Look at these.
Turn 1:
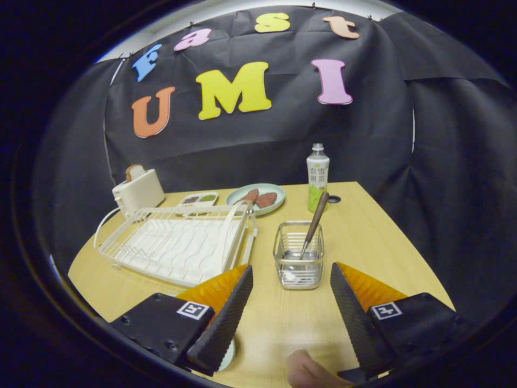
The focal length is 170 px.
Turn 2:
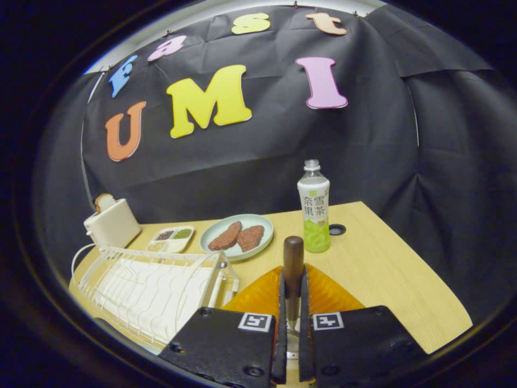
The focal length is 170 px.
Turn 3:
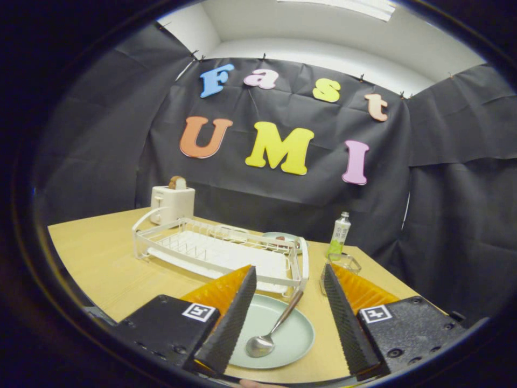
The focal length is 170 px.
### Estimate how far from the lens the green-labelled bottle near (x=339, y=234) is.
approximately 21 inches

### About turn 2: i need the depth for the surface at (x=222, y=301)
approximately 10 inches

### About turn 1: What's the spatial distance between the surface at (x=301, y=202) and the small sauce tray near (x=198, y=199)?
approximately 16 inches

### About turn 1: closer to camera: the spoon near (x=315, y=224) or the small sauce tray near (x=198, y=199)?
the spoon

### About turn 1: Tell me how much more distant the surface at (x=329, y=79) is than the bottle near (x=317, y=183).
approximately 5 inches

